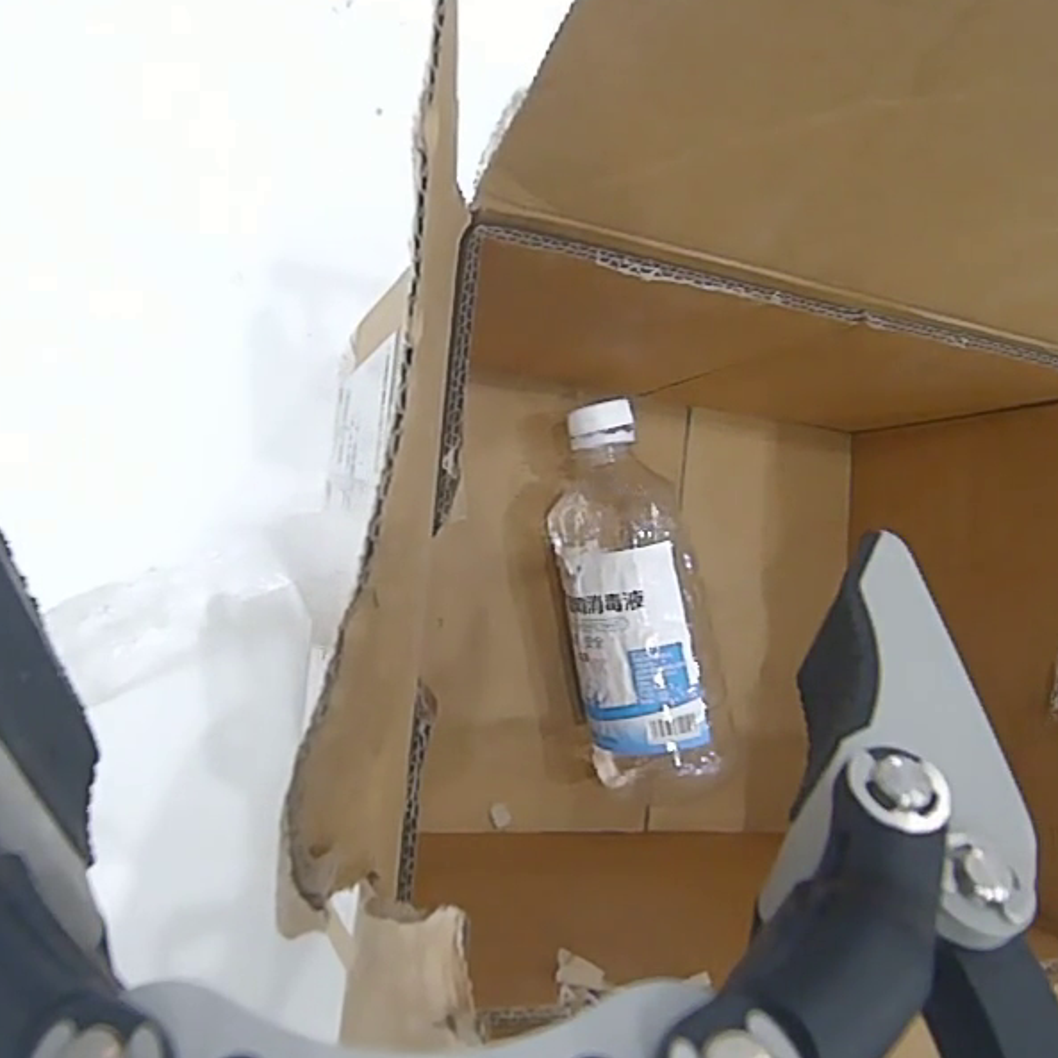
1. To keep the part of the brown corrugated cardboard box at <864, 173> in the shot while discarding one half, left or right, which half goes?
left
2. Which side should I shove the brown corrugated cardboard box at <864, 173> from, left or right, so it slides out of the frame across the more distant side edge?
right
